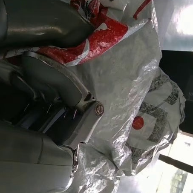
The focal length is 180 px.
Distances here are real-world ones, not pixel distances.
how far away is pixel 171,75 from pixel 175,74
0.6cm
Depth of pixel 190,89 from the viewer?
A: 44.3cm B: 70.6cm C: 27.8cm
C
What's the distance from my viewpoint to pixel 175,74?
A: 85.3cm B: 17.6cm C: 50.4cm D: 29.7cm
D
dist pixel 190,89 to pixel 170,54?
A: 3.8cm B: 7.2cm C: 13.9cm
B
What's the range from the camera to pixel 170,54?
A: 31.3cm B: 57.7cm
A
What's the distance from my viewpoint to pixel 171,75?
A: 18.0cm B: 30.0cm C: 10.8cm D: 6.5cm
B
